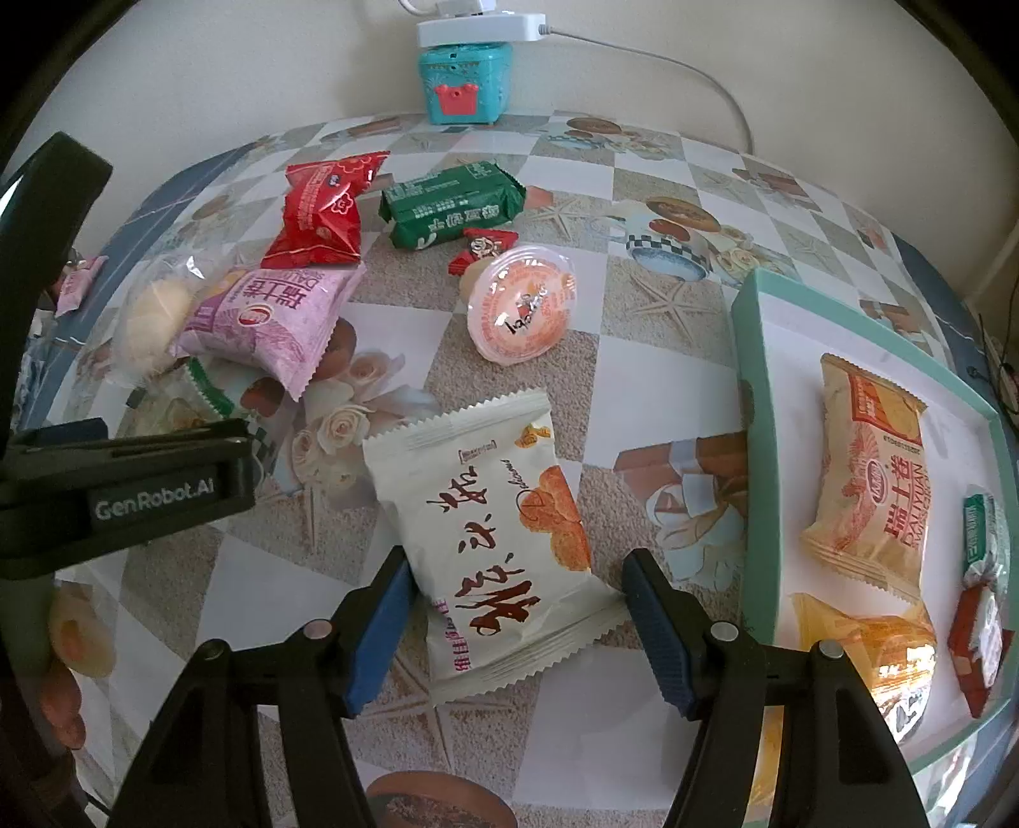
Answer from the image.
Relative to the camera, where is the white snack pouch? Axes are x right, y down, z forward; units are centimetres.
[-0.6, 2.6, 10.7]
